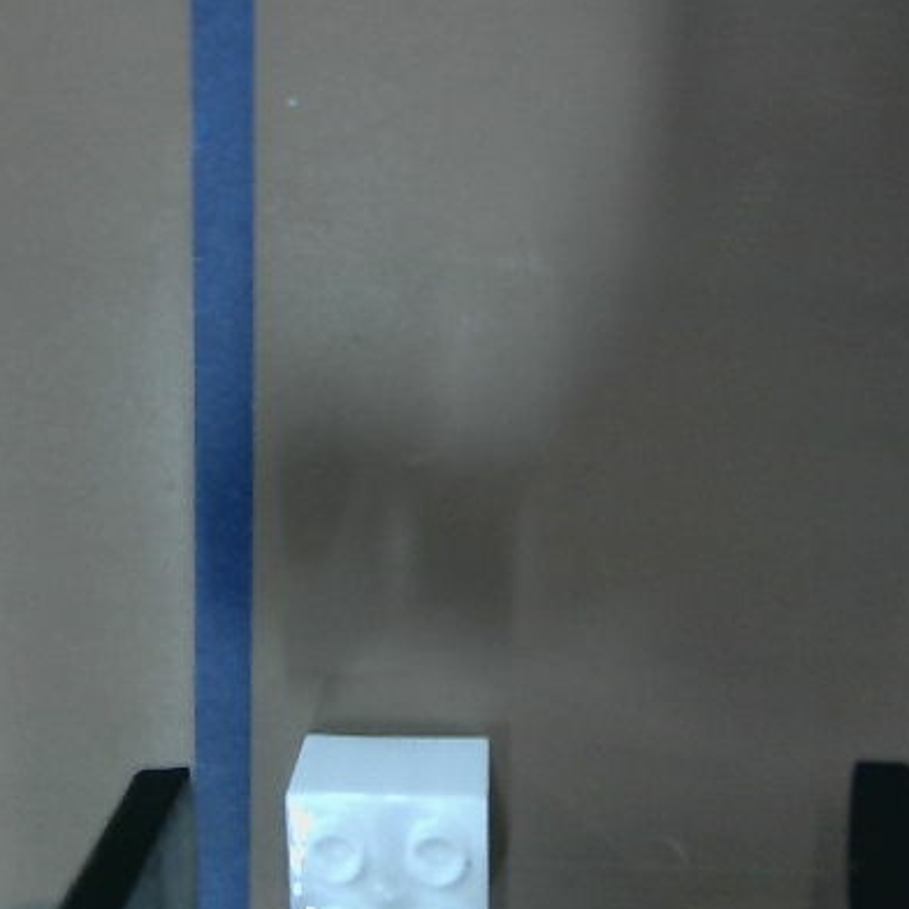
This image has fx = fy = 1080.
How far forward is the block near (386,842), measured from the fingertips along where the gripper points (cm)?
Measured along the approach axis, the fingertips are short of the block near (386,842) by 1.1 centimeters.
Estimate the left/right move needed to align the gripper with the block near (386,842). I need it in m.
The lateral offset of the block near (386,842) from the gripper fingertips is 0.022 meters left.
